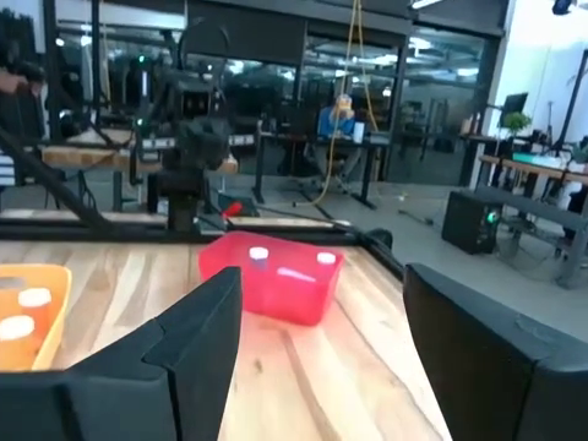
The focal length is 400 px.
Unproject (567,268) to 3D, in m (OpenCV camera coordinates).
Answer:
(2.017, 0.357, 2.923)

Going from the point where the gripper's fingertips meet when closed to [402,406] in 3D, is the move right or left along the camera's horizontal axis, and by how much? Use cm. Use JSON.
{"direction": "right", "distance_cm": 9.5}

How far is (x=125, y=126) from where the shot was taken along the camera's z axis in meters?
2.292

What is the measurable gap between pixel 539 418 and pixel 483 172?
4256 mm

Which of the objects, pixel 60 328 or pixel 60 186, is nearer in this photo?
pixel 60 328

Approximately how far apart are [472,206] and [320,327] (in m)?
3.268

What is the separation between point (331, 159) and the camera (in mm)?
4373

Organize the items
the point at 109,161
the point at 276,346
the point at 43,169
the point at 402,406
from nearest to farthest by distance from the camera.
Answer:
1. the point at 402,406
2. the point at 276,346
3. the point at 43,169
4. the point at 109,161

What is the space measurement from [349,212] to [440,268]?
140.7cm

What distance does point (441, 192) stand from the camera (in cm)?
542.9

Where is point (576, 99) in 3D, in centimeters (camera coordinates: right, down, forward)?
(255.4, -109.0, 356.9)

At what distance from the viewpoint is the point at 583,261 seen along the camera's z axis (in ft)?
9.849

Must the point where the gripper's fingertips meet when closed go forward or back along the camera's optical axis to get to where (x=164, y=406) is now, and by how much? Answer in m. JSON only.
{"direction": "back", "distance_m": 0.051}

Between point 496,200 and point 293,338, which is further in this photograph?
point 496,200

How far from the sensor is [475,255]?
11.213ft

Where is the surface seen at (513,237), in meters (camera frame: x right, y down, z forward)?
(2.006, 0.151, 3.631)

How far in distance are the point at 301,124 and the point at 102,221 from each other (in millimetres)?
3668

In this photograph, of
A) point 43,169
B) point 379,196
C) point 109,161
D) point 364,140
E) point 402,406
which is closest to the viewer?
point 402,406

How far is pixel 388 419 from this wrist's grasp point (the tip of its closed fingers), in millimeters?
321

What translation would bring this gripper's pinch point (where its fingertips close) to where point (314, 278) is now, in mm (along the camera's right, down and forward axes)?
(19, 69, 488)

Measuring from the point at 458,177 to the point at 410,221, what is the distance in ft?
5.996

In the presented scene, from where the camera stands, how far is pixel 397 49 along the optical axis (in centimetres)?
501.4

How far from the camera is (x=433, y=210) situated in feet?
15.379

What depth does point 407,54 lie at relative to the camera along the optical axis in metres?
5.092

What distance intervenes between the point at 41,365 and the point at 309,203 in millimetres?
3920

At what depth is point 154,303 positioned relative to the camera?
1.740 feet

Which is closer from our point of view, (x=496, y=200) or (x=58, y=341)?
(x=58, y=341)
